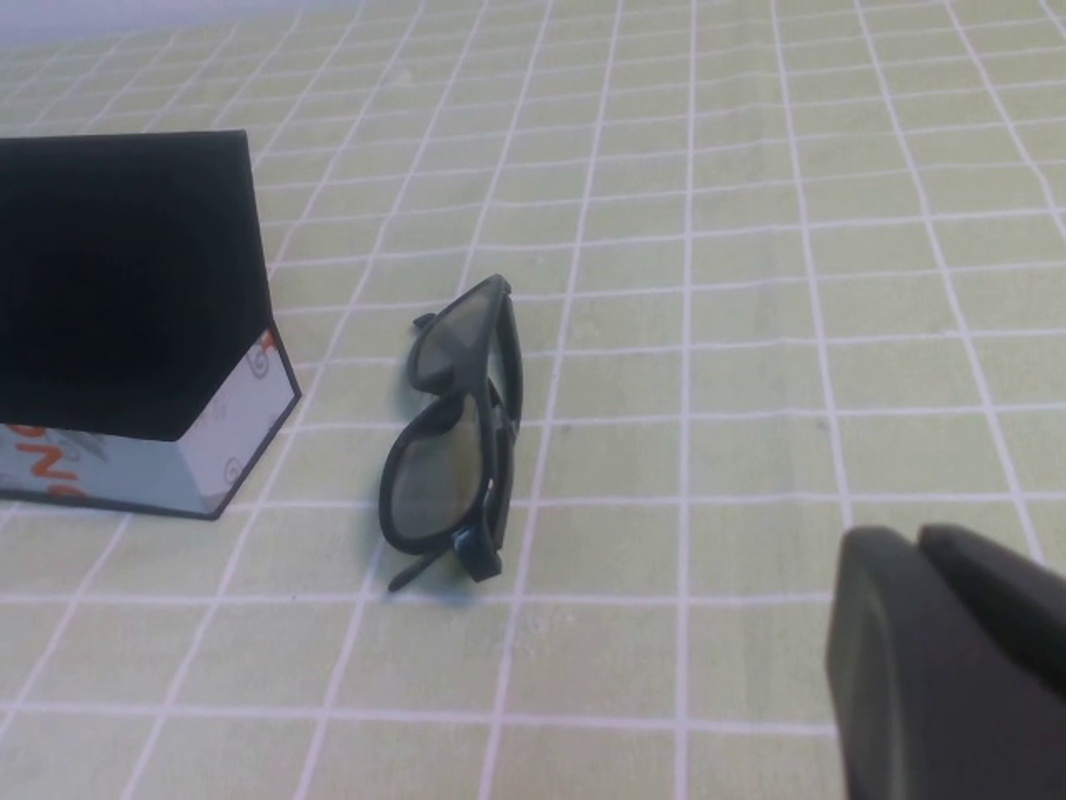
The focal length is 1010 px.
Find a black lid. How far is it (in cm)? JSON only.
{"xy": [135, 295], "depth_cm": 36.8}
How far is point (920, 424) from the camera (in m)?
0.332
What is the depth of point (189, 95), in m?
0.681
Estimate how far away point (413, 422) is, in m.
0.364
